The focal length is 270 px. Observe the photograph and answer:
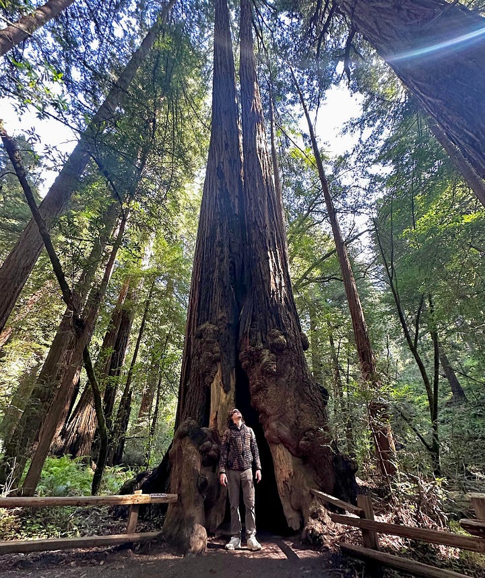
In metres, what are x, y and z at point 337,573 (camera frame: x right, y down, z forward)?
(0.86, 2.58, 2.43)

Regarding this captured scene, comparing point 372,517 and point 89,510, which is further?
point 89,510

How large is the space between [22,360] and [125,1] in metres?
10.2

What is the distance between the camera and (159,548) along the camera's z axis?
287 cm

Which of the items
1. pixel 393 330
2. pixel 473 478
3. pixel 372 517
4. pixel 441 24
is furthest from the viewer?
pixel 393 330

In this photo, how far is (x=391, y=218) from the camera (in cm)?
715

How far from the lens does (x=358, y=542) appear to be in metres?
2.85

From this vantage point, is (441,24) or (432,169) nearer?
(441,24)

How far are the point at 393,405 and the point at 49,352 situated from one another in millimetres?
7628

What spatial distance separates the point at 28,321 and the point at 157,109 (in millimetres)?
6826

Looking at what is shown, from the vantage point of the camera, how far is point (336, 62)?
7.52 m

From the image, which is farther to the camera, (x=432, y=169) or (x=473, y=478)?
(x=432, y=169)

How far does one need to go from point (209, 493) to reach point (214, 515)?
11.3 inches

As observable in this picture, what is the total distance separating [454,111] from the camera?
1.76 meters

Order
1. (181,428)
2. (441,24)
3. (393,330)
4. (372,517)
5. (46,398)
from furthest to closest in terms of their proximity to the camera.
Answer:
(393,330)
(46,398)
(181,428)
(372,517)
(441,24)

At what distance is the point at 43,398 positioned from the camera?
6.50 metres

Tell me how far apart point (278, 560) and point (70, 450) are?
27.3 feet

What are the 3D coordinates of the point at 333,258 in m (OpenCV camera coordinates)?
(3.39, -1.16, 10.05)

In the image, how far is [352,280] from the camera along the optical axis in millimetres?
5730

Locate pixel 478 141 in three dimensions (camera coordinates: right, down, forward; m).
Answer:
(1.46, -0.91, 1.66)

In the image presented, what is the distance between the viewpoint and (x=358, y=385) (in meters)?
3.92

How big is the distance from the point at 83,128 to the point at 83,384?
10989 millimetres

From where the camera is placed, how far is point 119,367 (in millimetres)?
8203
